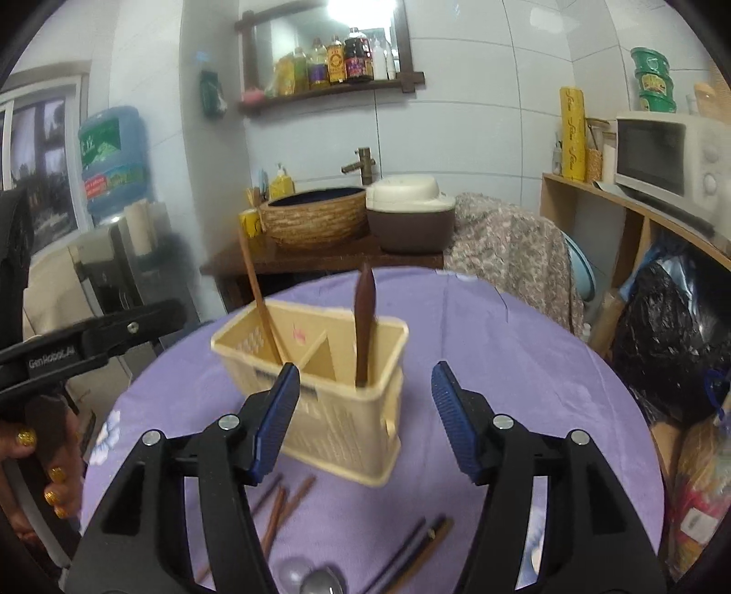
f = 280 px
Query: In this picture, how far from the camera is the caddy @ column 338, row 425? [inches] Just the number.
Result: 7.0
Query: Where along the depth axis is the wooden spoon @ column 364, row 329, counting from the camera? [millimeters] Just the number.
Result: 196
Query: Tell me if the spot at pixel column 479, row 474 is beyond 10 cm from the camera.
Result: nope
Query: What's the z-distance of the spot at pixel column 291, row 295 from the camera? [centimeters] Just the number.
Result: 54.2
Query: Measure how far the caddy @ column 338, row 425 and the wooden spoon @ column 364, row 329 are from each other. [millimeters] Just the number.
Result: 70
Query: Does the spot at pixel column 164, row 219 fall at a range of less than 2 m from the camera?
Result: yep
